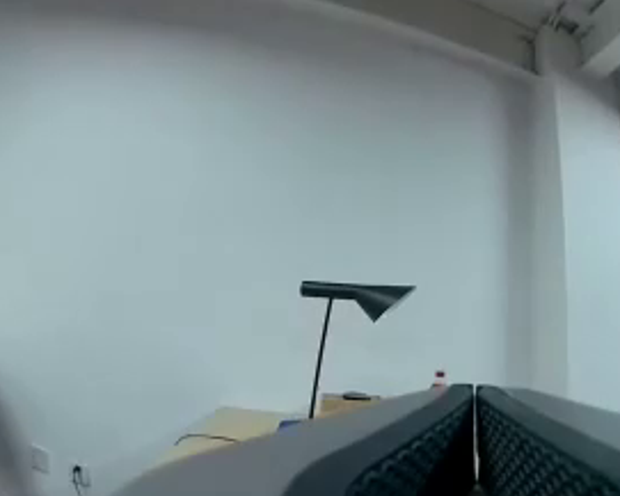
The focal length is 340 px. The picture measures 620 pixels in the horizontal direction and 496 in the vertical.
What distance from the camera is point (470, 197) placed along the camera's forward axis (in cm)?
151.1

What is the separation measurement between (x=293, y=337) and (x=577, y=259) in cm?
127.5

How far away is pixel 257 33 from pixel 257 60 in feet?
0.576

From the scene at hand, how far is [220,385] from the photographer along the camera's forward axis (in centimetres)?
139.4

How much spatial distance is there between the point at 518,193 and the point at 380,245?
0.792m

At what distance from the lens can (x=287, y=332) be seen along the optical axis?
1.426 meters

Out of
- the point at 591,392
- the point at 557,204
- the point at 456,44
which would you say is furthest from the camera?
the point at 456,44

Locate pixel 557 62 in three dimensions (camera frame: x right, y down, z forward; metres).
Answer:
(1.324, -1.098, 1.434)

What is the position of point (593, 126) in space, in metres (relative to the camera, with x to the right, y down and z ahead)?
(1.486, -0.676, 1.344)

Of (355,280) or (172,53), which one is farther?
(172,53)

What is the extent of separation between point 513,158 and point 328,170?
0.981m

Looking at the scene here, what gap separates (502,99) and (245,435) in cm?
195.7

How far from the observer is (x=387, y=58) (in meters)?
1.631

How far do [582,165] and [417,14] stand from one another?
1.257m

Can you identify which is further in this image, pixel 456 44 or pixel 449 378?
pixel 456 44

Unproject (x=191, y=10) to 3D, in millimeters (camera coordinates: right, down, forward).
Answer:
(-714, -1174, 1673)

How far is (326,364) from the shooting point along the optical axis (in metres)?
1.404

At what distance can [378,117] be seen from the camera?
62.03 inches

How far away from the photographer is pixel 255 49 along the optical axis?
1633 millimetres

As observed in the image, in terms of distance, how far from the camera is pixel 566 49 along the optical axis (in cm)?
145.9

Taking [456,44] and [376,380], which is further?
[456,44]

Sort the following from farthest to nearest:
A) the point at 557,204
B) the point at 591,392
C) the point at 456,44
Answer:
the point at 456,44 > the point at 557,204 > the point at 591,392

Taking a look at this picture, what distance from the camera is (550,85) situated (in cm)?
143.9
